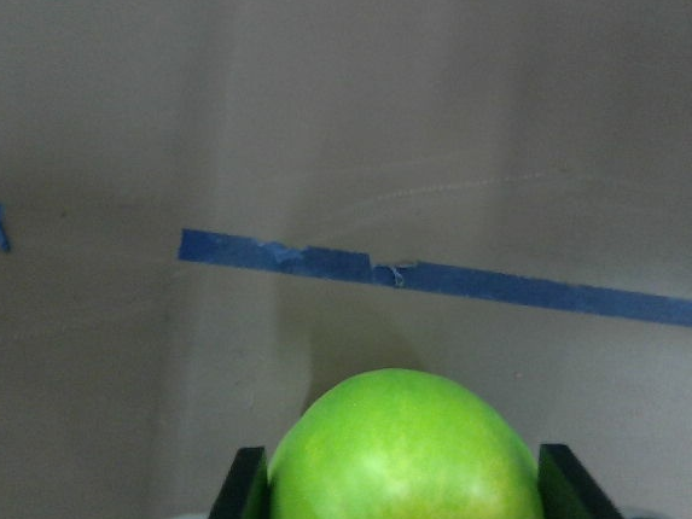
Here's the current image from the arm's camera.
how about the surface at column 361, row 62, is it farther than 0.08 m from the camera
yes
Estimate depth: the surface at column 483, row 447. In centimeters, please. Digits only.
14.9
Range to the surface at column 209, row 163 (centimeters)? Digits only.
16.8
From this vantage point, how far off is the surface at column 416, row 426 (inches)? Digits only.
5.9
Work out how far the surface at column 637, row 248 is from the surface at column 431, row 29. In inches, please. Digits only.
4.0
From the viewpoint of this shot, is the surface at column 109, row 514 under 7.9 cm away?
no
